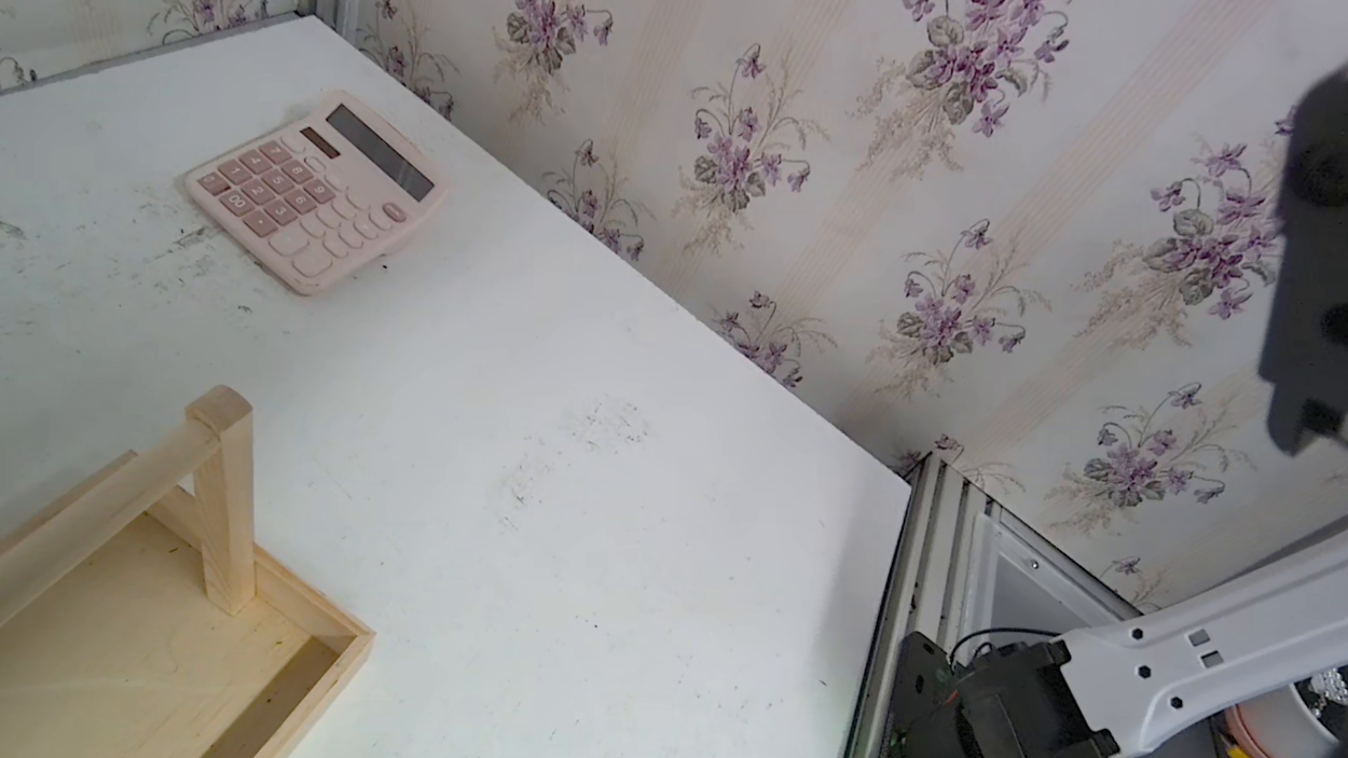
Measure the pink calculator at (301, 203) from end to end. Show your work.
Physical size ~ 14.8 cm
Edges: (239, 240), (408, 143)
Apparent size = sqrt((408 - 239)**2 + (240 - 143)**2) = 195 px
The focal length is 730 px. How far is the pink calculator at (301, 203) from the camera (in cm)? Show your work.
Depth = focal length * physical size / apparent size = 730 * 14.8 / 195 = 55.4 cm
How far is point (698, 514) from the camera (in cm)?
55.6
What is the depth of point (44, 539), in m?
0.227
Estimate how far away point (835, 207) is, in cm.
64.5
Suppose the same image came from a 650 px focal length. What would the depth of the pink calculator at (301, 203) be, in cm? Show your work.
Depth = focal length * physical size / apparent size = 650 * 14.8 / 195 = 49.3 cm
